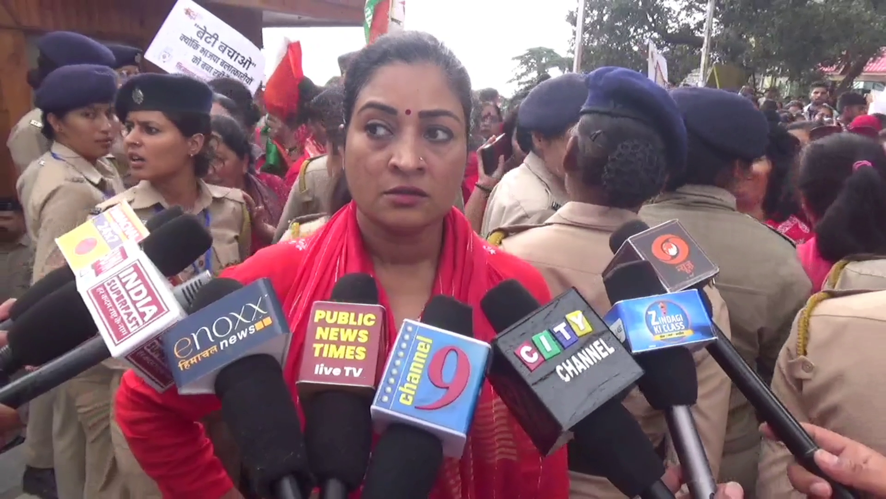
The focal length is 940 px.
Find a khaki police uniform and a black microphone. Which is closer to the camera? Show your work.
Khaki police uniform: at (110, 374), depth ~ 172.3 cm
Black microphone: at (665, 363), depth ~ 93.3 cm
Depths: 93.3 < 172.3
Closer: black microphone
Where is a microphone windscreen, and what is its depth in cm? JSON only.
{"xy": [262, 421], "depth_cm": 83.9}
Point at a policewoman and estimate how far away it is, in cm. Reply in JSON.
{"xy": [162, 186], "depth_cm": 184.4}
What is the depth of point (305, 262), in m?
1.154
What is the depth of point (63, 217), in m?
1.873
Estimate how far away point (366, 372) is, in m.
0.870
